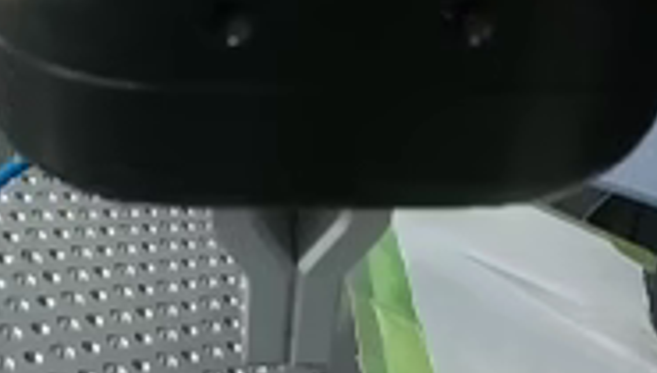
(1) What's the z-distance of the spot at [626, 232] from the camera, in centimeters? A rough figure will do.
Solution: 99 cm from the camera.
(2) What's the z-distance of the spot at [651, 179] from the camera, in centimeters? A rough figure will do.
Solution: 102 cm from the camera.
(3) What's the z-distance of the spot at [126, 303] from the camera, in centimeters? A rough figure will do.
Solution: 43 cm from the camera.
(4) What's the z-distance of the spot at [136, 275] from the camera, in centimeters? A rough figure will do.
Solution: 45 cm from the camera.
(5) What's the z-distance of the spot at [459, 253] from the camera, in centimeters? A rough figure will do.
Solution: 71 cm from the camera.
